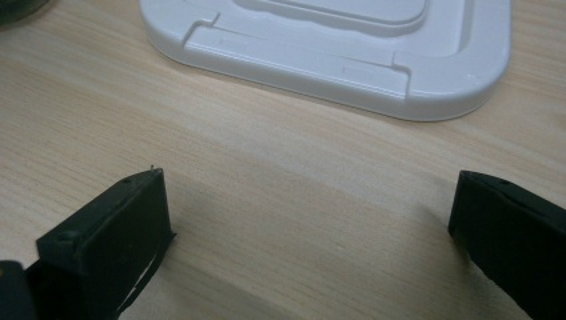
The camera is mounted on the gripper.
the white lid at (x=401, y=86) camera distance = 11.1 cm.
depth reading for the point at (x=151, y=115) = 11.9 cm.
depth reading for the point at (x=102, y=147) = 11.2 cm.
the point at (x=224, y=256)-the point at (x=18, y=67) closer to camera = The point at (x=224, y=256).
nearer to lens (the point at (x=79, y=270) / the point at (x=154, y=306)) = The point at (x=79, y=270).
